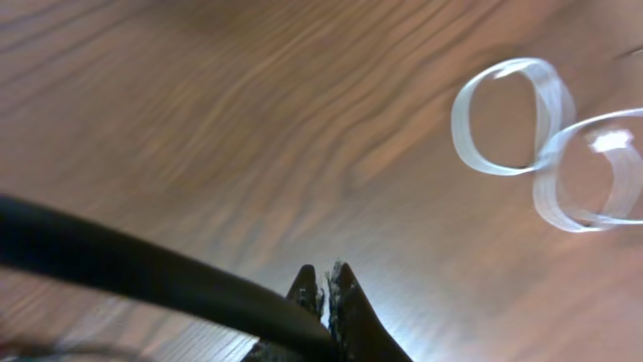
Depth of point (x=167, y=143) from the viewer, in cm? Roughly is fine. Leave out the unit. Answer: 24
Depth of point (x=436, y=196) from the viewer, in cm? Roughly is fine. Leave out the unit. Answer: 28
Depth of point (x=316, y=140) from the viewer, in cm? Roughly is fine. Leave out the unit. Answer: 26
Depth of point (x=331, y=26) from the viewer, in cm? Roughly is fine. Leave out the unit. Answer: 26
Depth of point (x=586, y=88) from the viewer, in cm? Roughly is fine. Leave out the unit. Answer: 30
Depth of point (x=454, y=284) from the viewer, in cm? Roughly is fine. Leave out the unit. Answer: 29
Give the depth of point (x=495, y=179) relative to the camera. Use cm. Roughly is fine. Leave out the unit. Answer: 29
